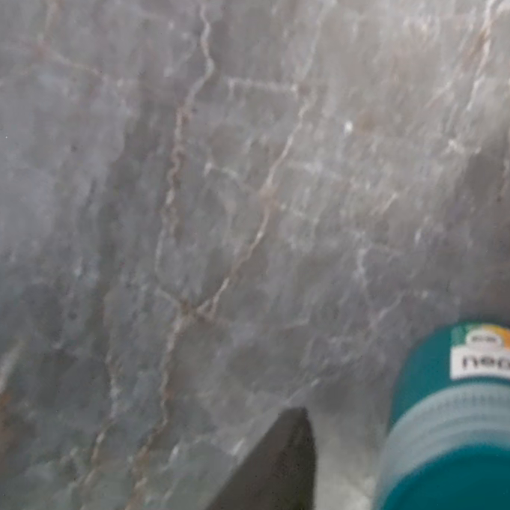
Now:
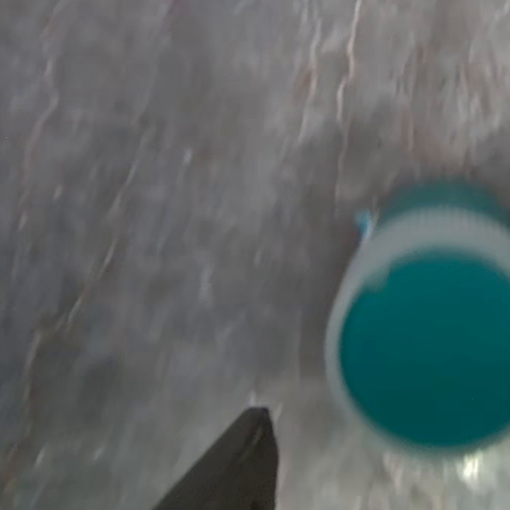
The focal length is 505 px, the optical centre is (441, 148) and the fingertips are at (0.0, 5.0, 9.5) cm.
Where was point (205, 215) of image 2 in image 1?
[364, 189]
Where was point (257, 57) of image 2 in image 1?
[428, 19]
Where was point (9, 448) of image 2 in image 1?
[143, 441]
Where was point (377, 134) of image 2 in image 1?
out of view
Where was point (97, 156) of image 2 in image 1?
[253, 127]
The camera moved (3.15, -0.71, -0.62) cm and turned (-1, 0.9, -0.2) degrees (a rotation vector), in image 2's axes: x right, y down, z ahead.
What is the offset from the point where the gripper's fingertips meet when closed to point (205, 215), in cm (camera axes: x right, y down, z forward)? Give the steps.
Match in image 1: (364, 189)
Lens distortion: small
Without the rotation = (364, 189) rotated by (1, -0.9, 0.2) degrees = (356, 180)
Disparity in x = 356 − 205 = 151 px
Pixels from centre = 356 − 441 = -85 px
Depth = (focal length × move right − pixels from centre × move ahead) ÷ disparity = (505 × 3.15 − (-85) × (-0.62)) ÷ 151 = (1590.75 − 52.7) ÷ 151 = 1538.05 ÷ 151 = 10.2 cm
Right of the camera = (x − centre x) × depth ÷ focal length = (205 − 441) × 10.2 ÷ 505 = -4.8 cm
Down from the camera = (y − centre y) × depth ÷ focal length = (215 − 148) × 10.2 ÷ 505 = 1.4 cm
From the fingertips = (right, down, depth) − fingertips = (-4.8, 1.4, 10.2) − (0.0, 5.0, 9.5) = (-4.8, -3.6, 0.7) cm
Between the fingers? no
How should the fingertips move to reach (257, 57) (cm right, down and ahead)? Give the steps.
Match in image 1: (428, 19)
Lens distortion: small
Without the rotation = (428, 19) rotated by (1, -0.9, 0.2) degrees = (420, 9)
Disparity in x = 420 − 257 = 163 px
Pixels from centre = 420 − 441 = -21 px
Depth = (focal length × move right − pixels from centre × move ahead) ÷ disparity = (505 × 3.15 − (-21) × (-0.62)) ÷ 163 = (1590.75 − 13.02) ÷ 163 = 1577.73 ÷ 163 = 9.7 cm
Right of the camera = (x − centre x) × depth ÷ focal length = (257 − 441) × 9.7 ÷ 505 = -3.5 cm
Down from the camera = (y − centre y) × depth ÷ focal length = (57 − 148) × 9.7 ÷ 505 = -1.7 cm
From the fingertips = (right, down, depth) − fingertips = (-3.5, -1.7, 9.7) − (0.0, 5.0, 9.5) = (-3.5, -6.7, 0.2) cm
Between the fingers? no
